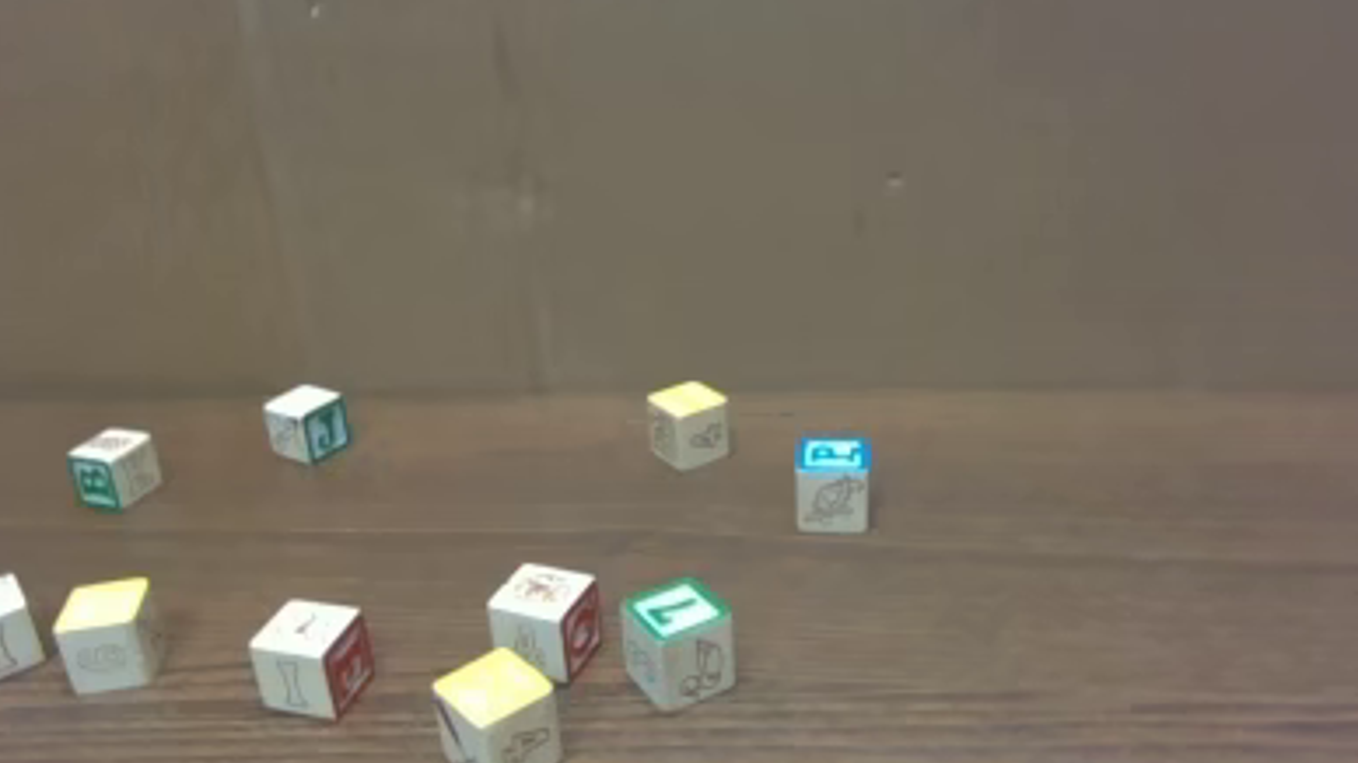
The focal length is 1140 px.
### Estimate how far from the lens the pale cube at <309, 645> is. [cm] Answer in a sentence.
Relative to the camera, the pale cube at <309, 645> sits at a depth of 40.1 centimetres.

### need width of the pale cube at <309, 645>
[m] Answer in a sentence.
The true width of the pale cube at <309, 645> is 0.045 metres.

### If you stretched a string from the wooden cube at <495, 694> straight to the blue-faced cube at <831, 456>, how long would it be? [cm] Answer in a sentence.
A straight line from the wooden cube at <495, 694> to the blue-faced cube at <831, 456> would be 19.3 centimetres long.

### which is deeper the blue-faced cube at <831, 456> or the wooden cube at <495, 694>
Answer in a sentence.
Ranking the blue-faced cube at <831, 456> and the wooden cube at <495, 694> by depth, the farther comes out as the blue-faced cube.

